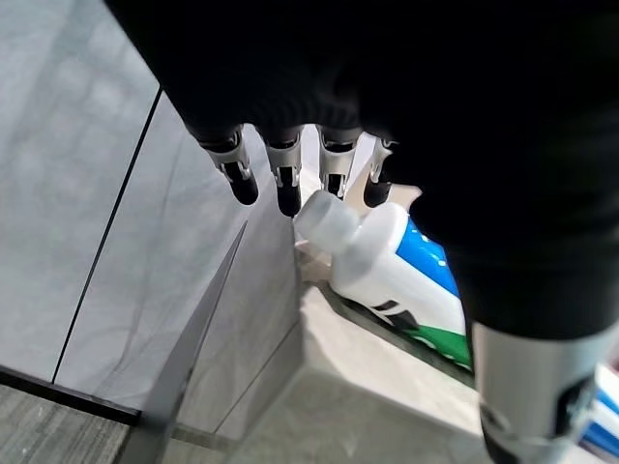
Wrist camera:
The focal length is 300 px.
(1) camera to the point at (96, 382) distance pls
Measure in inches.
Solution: 25
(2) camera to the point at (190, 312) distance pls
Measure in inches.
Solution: 24
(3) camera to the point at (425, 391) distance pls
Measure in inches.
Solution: 4
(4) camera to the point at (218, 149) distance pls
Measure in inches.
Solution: 5
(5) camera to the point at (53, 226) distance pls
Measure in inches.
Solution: 20
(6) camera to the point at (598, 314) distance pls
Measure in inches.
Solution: 2
